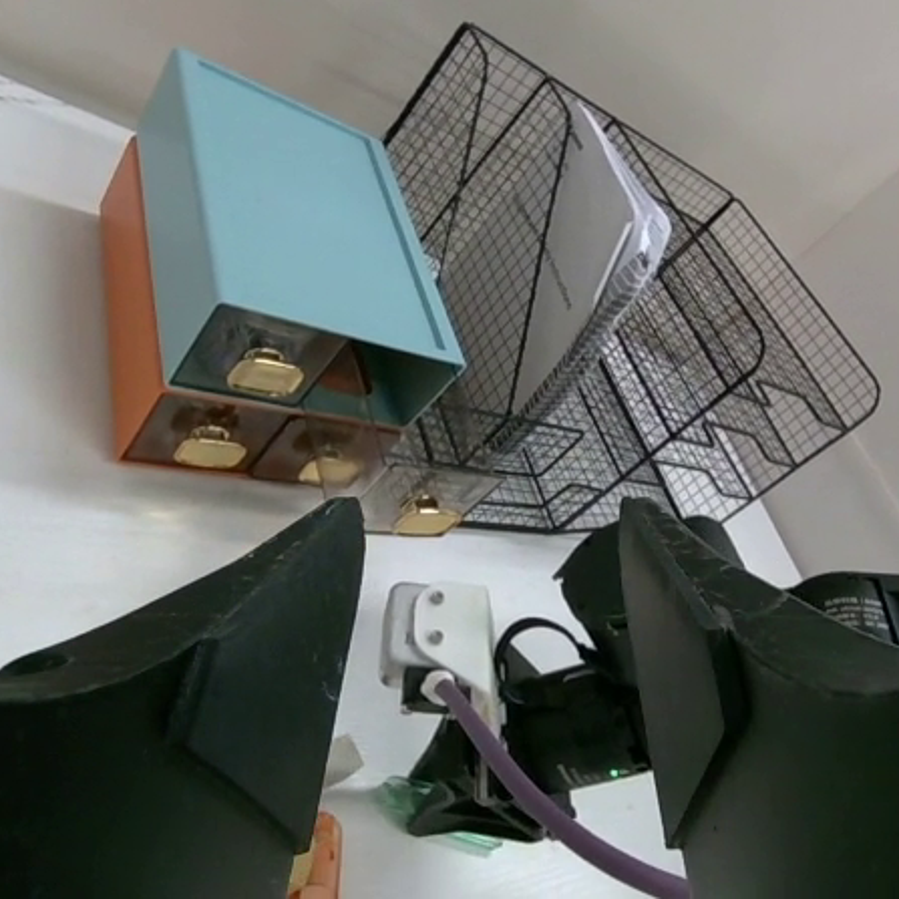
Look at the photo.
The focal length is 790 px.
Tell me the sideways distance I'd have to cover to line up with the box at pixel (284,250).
Left 12.5 centimeters.
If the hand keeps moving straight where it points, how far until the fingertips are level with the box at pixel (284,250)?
27.9 centimeters.
